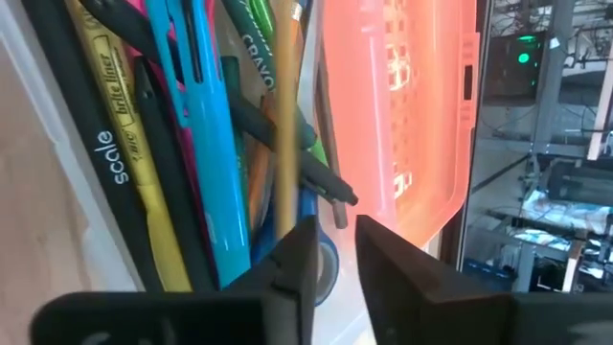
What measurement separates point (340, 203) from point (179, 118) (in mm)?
103

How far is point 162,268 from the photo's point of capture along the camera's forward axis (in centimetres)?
11.2

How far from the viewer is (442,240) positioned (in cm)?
35.3

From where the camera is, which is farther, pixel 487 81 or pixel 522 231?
pixel 522 231

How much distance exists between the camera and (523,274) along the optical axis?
2.775 m

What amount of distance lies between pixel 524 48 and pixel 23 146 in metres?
2.709

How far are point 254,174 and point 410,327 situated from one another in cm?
8.8

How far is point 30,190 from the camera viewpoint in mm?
97

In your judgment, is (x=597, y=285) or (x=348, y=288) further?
(x=597, y=285)

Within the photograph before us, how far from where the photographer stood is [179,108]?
0.094 metres

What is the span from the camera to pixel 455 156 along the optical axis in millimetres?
279

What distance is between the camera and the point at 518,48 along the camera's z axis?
2.143 metres

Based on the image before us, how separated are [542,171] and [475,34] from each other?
11.261 feet

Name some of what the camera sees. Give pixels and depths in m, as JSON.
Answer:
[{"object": "orange pencil", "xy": [284, 144], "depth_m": 0.130}]

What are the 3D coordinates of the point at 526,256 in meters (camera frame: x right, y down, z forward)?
(1.985, 0.732, 2.804)

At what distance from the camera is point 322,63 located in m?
0.152

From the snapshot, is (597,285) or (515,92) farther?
(597,285)

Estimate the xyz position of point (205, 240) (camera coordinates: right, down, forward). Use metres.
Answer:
(-0.038, 0.024, 0.117)
